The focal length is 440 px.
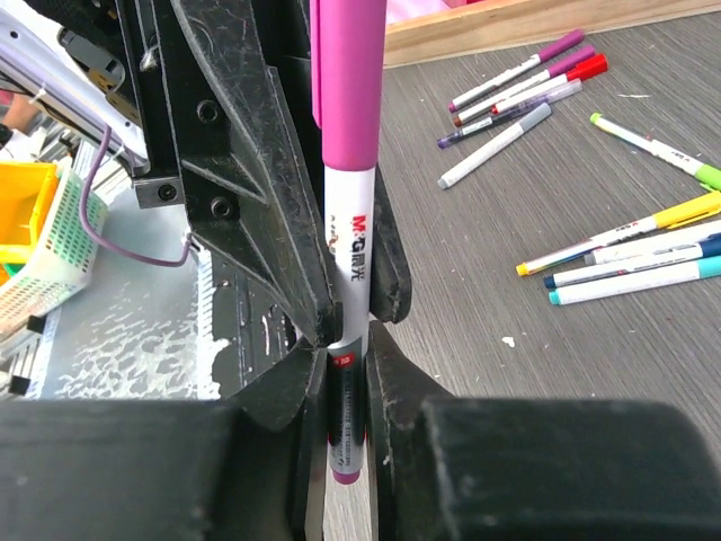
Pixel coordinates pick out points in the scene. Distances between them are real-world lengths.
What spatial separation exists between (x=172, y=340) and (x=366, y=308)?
0.511 m

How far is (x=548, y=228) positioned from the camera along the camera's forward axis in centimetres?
36.3

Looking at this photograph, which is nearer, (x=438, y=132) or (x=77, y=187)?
(x=438, y=132)

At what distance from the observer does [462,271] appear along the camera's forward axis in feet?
1.272

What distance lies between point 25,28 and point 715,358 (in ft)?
1.891

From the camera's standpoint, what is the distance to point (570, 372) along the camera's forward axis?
1.004 ft

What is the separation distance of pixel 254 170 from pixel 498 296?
11.16 inches

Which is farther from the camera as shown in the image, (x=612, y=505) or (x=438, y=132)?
(x=438, y=132)

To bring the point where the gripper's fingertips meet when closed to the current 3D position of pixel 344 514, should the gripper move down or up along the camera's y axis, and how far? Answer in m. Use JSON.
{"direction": "down", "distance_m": 0.169}

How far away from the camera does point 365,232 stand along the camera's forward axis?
96 millimetres

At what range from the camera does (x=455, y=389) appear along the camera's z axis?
1.126 feet

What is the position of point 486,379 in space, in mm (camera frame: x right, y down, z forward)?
(100, 78, 335)

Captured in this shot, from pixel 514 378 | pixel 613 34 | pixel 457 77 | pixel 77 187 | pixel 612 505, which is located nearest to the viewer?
pixel 612 505

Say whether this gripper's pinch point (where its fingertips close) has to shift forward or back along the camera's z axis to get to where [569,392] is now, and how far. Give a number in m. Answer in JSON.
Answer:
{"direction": "forward", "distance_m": 0.151}

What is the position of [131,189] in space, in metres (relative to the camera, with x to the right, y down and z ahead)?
(-0.428, -0.164, 0.842)

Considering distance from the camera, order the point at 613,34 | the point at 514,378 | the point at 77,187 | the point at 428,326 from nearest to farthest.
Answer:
the point at 514,378 → the point at 428,326 → the point at 613,34 → the point at 77,187

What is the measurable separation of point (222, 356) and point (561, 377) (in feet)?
1.140

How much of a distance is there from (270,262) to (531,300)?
0.899 ft

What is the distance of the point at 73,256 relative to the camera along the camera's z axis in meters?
0.718

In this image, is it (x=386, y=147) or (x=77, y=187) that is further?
(x=77, y=187)

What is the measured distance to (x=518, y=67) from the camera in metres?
0.449

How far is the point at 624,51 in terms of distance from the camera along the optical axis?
1.316 ft

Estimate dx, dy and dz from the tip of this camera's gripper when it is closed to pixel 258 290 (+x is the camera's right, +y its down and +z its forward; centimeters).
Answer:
(-11.0, -0.1, 36.8)

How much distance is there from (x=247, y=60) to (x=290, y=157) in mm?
26

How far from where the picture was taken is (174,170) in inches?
6.05

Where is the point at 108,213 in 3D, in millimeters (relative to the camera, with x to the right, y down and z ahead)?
(-473, -119, 846)

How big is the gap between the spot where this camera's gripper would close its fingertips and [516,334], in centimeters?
22.9
